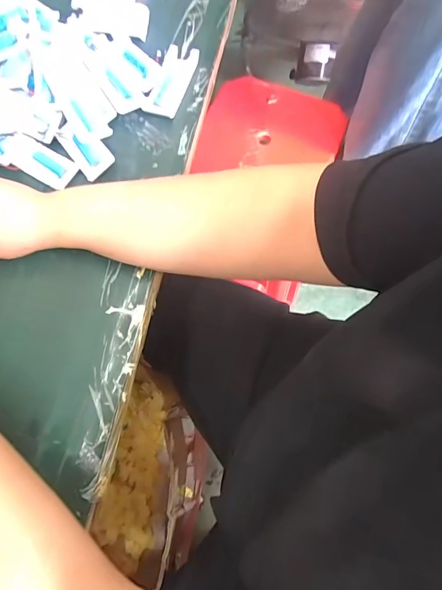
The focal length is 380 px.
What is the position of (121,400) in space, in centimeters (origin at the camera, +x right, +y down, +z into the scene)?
(-10.0, 10.5, 36.6)

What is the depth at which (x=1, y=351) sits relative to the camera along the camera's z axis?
0.379m

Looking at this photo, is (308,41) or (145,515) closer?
(145,515)

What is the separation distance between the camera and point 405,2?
0.586 m

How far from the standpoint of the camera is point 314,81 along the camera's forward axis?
1.229 metres

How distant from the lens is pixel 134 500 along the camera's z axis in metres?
0.704

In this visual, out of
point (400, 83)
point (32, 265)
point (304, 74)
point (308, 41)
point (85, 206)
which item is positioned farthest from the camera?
point (304, 74)

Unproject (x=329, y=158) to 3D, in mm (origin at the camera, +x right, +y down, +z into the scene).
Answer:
(217, -278, 831)

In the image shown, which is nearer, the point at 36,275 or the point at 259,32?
the point at 36,275

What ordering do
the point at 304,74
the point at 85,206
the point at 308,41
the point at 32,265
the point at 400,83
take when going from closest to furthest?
the point at 85,206 → the point at 32,265 → the point at 400,83 → the point at 308,41 → the point at 304,74

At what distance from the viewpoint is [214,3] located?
555 mm

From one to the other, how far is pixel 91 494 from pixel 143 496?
1.416 feet

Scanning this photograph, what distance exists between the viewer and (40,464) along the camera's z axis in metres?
0.343

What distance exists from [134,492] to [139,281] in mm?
507

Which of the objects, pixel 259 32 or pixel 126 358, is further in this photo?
pixel 259 32

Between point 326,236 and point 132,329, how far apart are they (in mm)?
212

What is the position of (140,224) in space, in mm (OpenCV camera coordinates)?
(-80, -67, 371)

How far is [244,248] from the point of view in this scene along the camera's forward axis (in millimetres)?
372

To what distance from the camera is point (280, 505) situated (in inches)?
11.08

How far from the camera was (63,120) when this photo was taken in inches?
17.94

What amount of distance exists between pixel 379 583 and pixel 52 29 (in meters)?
0.660

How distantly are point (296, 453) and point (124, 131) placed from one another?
41.0 centimetres

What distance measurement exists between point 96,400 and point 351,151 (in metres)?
0.711
